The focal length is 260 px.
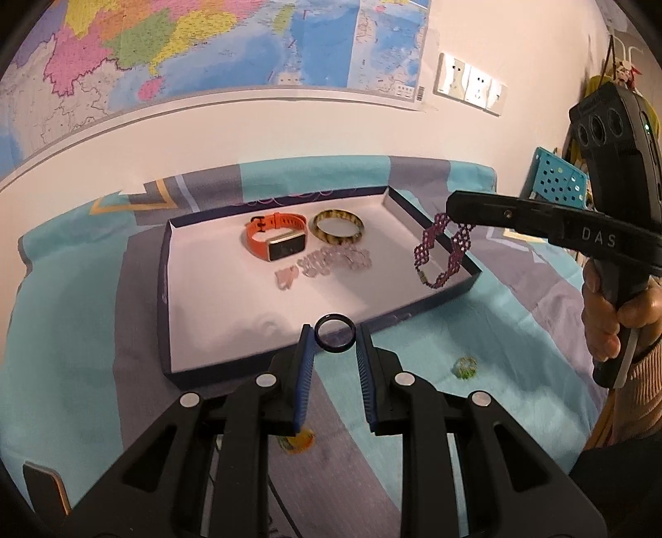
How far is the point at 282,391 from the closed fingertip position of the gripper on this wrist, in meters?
0.058

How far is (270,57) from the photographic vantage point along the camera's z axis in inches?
9.42

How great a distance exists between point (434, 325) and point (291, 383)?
0.584 ft

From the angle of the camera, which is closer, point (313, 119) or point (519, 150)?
point (313, 119)

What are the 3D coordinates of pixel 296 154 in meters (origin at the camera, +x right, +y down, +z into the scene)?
(-0.056, -0.170, 0.357)

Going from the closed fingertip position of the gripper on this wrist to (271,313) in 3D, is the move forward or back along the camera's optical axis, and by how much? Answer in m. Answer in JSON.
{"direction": "forward", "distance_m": 0.078}

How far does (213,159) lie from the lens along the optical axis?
1.001 feet

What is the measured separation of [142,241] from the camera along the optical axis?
0.245 meters

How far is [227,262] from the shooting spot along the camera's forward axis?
242mm

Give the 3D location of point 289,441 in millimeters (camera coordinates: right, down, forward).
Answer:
(-28, 111, 133)

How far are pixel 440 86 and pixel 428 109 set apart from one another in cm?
5.6

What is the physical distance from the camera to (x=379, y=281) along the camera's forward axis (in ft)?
0.823

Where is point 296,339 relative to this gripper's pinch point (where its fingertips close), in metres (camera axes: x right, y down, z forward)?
(-0.029, 0.022, 0.063)

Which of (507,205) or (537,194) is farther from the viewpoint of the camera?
(537,194)

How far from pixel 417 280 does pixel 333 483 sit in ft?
0.678

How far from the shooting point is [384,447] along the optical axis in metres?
0.140

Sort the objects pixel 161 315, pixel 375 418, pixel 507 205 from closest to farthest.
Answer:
pixel 375 418 → pixel 507 205 → pixel 161 315

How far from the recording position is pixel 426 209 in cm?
37.2

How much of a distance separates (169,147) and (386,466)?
41.1 centimetres

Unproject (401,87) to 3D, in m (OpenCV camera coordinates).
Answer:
(0.113, -0.299, 0.337)

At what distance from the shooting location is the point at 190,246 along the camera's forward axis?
0.251 metres

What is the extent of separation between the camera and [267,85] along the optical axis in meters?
0.267

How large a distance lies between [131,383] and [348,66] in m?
0.449

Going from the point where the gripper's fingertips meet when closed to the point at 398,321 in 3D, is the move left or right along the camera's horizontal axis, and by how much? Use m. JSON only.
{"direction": "right", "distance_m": 0.055}

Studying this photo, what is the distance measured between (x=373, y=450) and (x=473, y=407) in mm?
112

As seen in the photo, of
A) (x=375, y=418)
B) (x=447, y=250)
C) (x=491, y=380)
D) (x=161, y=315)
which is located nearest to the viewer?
(x=375, y=418)

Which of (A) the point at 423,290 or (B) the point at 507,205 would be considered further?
(A) the point at 423,290
